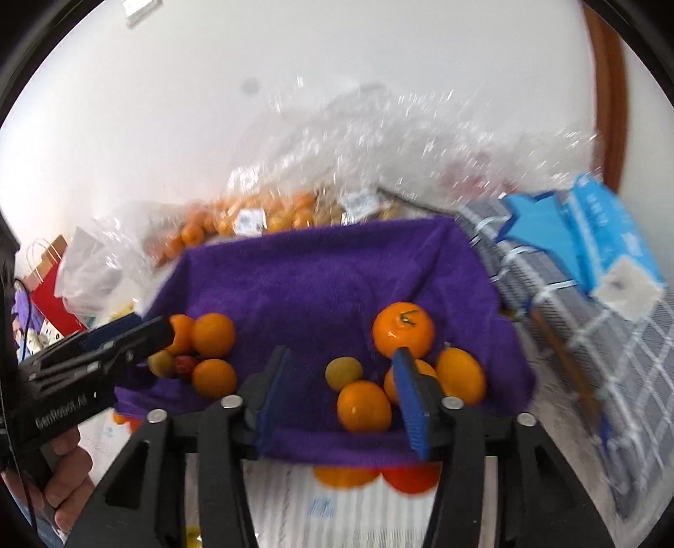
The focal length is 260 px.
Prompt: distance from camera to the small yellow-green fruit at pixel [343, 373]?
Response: 16.4 centimetres

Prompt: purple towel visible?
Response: Yes

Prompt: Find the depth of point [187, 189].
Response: 40.9 centimetres

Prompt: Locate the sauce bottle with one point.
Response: I can't see the sauce bottle here.

